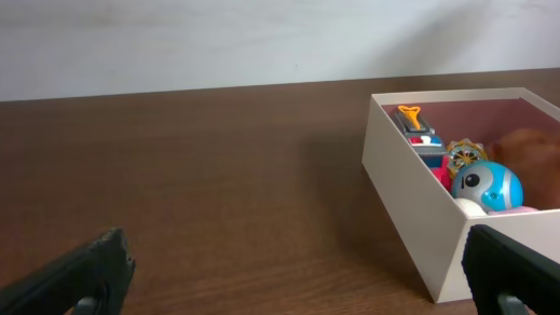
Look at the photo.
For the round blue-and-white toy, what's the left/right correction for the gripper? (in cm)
right by 15.7

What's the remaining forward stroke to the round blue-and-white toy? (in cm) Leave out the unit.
17.2

